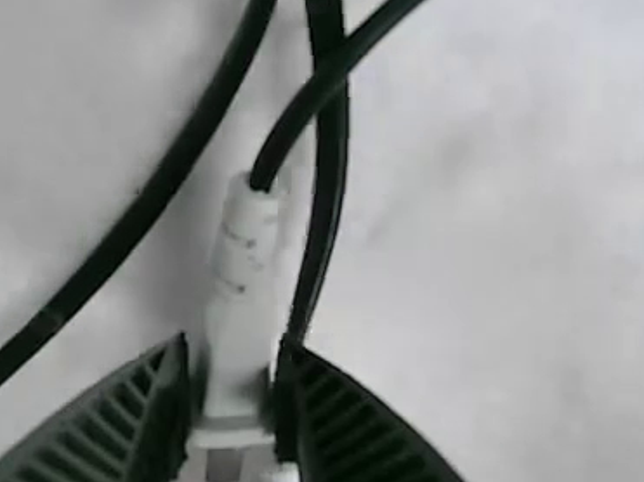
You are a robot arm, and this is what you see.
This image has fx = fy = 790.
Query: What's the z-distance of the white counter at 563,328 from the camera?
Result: Around 12.8 cm.
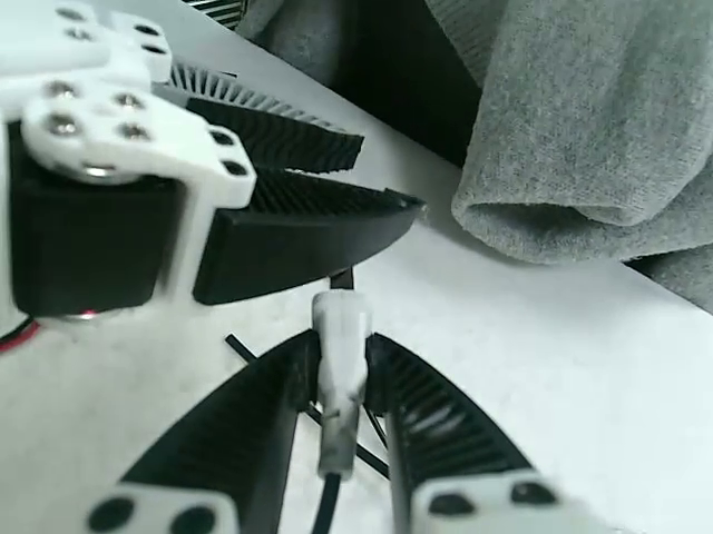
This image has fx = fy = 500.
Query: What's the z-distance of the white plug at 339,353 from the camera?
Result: Around 12.1 cm.
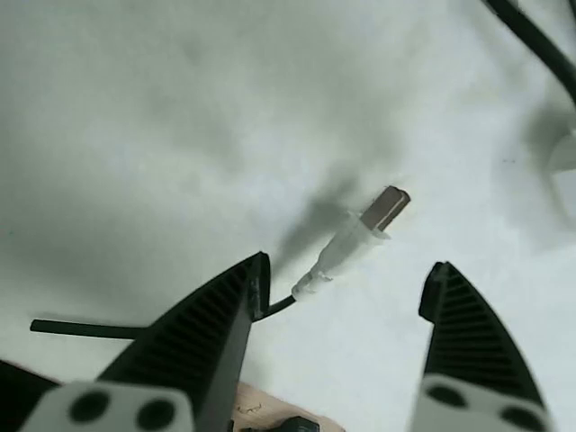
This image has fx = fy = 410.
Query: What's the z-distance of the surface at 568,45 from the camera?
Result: Around 12.6 cm.
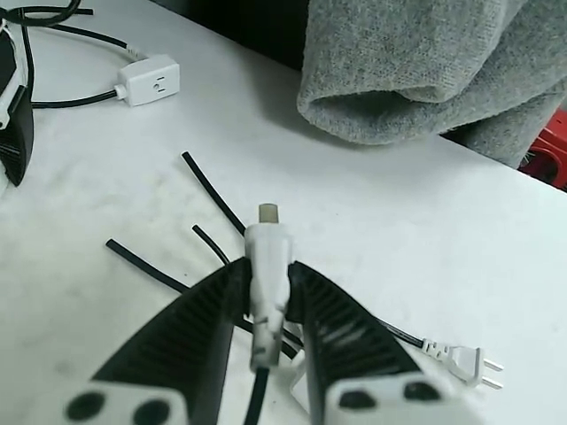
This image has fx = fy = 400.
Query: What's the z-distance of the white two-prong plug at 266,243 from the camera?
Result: Around 13.5 cm.
